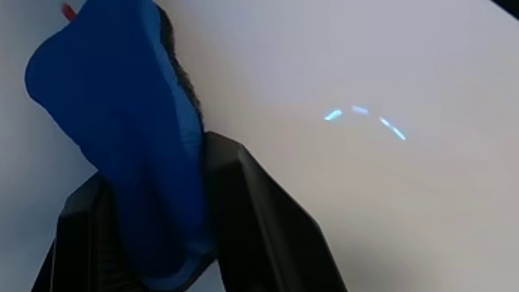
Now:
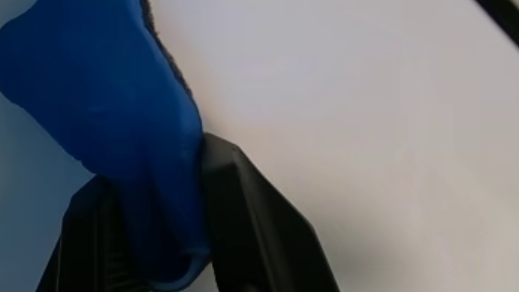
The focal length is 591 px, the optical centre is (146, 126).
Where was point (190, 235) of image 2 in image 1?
on the gripper
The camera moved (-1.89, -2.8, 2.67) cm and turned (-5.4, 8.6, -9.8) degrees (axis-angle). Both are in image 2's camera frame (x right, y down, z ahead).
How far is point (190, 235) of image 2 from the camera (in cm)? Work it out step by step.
Same point in image 1: it moves with the camera, so can't triangulate
Depth by eye ≈ 11.8 cm
